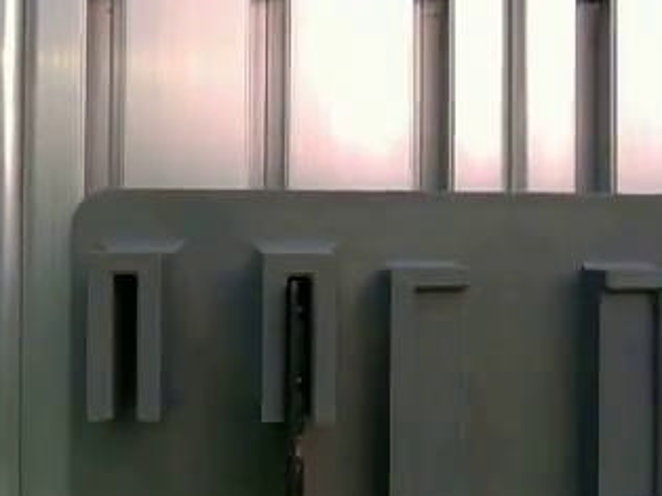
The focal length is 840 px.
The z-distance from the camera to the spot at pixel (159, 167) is 198 mm.
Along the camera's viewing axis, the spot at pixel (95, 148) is 198 mm out.
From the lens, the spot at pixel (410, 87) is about 205 mm away.
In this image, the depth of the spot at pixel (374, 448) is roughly 196 mm.
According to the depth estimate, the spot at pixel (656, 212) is 204 mm from the camera.
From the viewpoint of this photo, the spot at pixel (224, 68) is 200 mm away.
